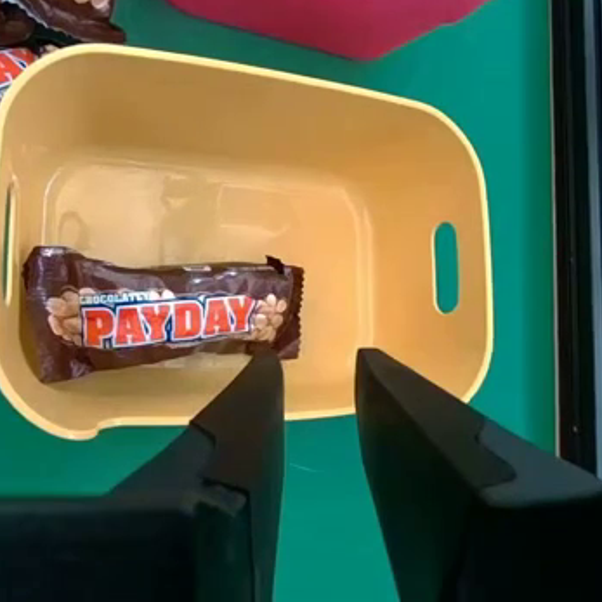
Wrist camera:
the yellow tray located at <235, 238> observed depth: 22 cm
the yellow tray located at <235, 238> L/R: left
